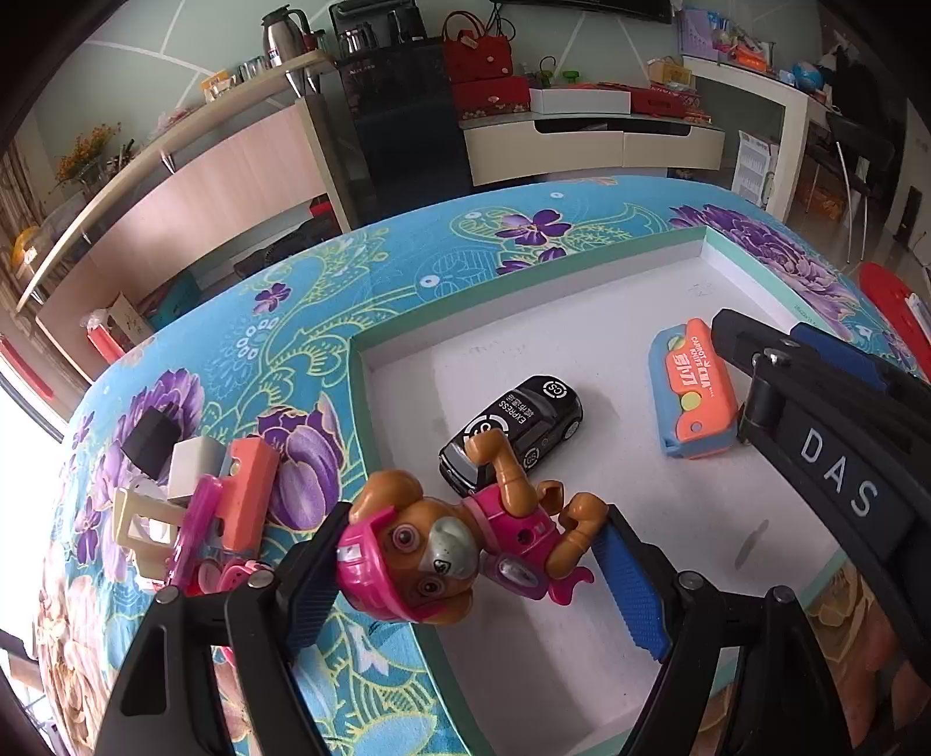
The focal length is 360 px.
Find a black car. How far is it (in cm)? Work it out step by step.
Pixel: (524, 425)
Endpoints: (487, 407), (534, 467)
Span in the image = sqrt((534 - 487)**2 + (467 - 407)**2) = 76 px
True span ~ 3.3 cm
Depth = focal length * true span / span in the image = 360 * 3.3 / 76 = 15.6 cm
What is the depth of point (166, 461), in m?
0.209
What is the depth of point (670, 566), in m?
0.076
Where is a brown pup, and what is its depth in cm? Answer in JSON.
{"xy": [434, 553], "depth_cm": 8.0}
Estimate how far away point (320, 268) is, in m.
0.291
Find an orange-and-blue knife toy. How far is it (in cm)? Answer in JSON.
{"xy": [696, 396], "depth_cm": 14.5}
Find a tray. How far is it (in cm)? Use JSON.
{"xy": [524, 314], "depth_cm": 22.0}
